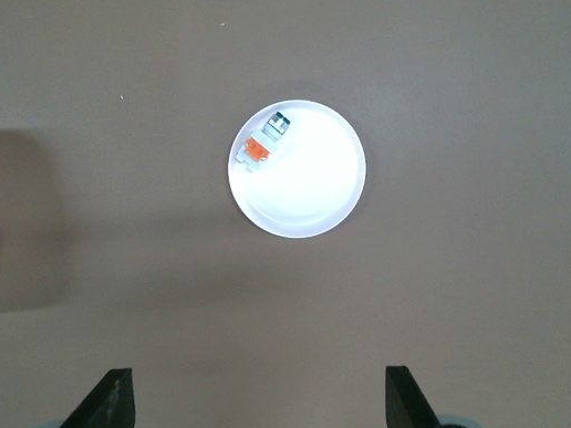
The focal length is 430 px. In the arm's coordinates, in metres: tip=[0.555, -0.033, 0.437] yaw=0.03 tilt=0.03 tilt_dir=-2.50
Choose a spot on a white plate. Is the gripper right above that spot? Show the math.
White plate: pixel (305, 189)
Going straight down, the gripper lands at: (285, 220)
Offset right in the picture ≈ 0.029 m
Offset up in the picture ≈ 0.042 m
Picture right, in the arm's axes = (cos(yaw), sin(yaw)) = (cos(0.03), sin(0.03)) = (1.000, 0.030)
Picture up, in the arm's axes = (-sin(yaw), cos(yaw)) = (-0.030, 1.000)
Move = offset right × picture right + offset up × picture up = 0.029 × (1.000, 0.030) + 0.042 × (-0.030, 1.000) = (0.028, 0.043) m
New position = tip + move = (0.555, -0.033) + (0.028, 0.043) = (0.583, 0.010) m
Length of the move = √(0.028² + 0.043²) = 0.051 m
Lined up (within 0.02 m)? 0.051 ≥ 0.02, so no
